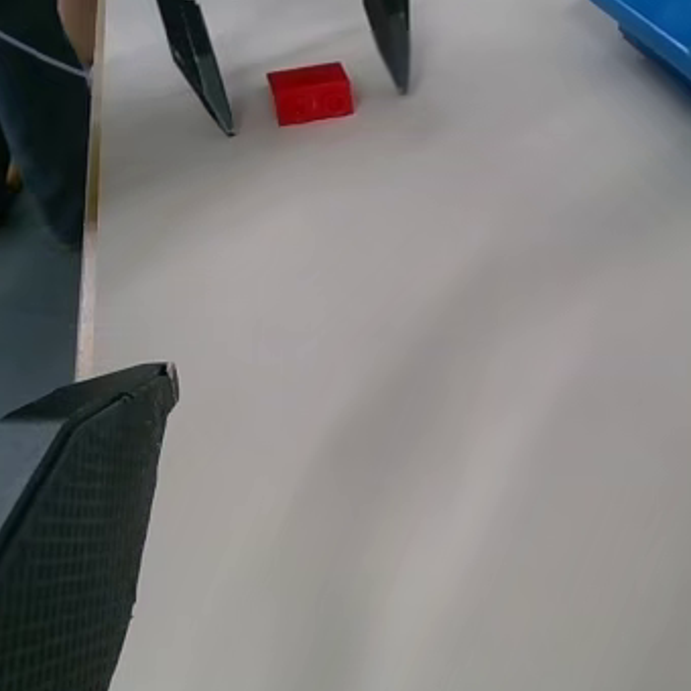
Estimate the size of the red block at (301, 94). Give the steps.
Physical size ≈ 3.2 cm
Opposite edges: (274, 100), (350, 86)
Apparent size = sqrt((350 - 274)^2 + (100 - 86)^2) = 77 px
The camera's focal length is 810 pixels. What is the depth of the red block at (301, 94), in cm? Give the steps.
Depth = focal length * physical size / apparent size = 810 * 3.2 / 77 = 33.7 cm
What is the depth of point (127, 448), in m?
0.09
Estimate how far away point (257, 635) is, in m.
0.18
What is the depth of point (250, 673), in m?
0.17
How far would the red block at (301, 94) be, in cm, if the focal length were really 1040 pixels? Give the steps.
Depth = focal length * physical size / apparent size = 1040 * 3.2 / 77 = 43.2 cm
